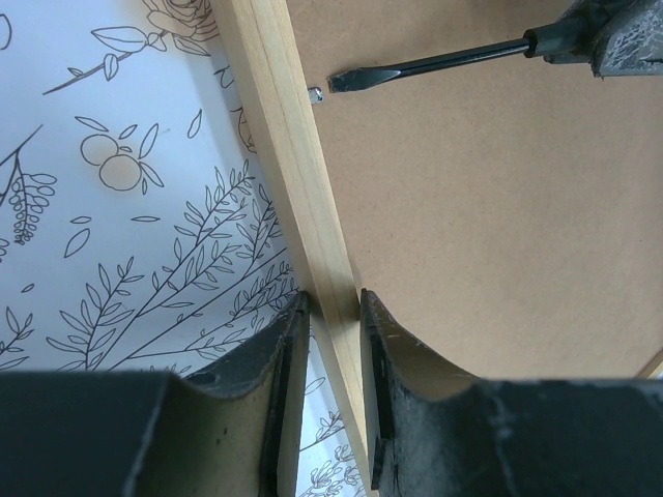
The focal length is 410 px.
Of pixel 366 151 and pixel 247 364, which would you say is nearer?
pixel 247 364

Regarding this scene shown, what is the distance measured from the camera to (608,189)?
240 millimetres

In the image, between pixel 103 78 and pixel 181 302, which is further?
pixel 181 302

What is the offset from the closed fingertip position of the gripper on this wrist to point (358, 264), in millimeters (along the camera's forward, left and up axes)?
(6, -10, 14)

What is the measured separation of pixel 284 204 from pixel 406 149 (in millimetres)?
54

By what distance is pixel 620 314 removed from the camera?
0.973 ft

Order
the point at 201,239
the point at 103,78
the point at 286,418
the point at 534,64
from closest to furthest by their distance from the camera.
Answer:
the point at 286,418 → the point at 103,78 → the point at 201,239 → the point at 534,64

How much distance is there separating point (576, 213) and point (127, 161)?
227 mm

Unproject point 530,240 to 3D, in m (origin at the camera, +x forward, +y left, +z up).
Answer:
(0.212, -0.101, 0.005)

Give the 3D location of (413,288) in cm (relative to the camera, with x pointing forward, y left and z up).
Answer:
(17.4, -3.3, -1.7)

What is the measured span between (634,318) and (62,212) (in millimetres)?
371

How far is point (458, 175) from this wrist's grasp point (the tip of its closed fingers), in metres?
0.076

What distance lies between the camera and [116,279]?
11.6 centimetres

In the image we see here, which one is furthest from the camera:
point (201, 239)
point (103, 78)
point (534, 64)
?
point (534, 64)

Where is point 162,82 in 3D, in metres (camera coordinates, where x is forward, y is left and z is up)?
(0.109, 0.047, 0.045)

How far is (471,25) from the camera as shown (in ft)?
0.502

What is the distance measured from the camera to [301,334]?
0.114 m

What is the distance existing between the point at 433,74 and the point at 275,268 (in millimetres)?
92

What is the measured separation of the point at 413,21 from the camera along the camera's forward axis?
13.9 cm

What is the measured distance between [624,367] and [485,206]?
9.58 inches

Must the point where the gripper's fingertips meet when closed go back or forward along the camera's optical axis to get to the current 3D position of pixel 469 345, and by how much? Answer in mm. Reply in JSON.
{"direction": "forward", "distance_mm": 58}

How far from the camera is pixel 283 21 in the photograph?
10.9 centimetres

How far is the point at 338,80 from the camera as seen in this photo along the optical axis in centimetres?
12.8

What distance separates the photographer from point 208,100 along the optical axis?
0.116 m

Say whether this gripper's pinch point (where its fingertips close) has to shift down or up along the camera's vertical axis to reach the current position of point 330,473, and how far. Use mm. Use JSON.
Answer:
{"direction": "down", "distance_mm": 84}

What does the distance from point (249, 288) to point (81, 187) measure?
0.058 m

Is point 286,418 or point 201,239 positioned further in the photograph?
point 201,239
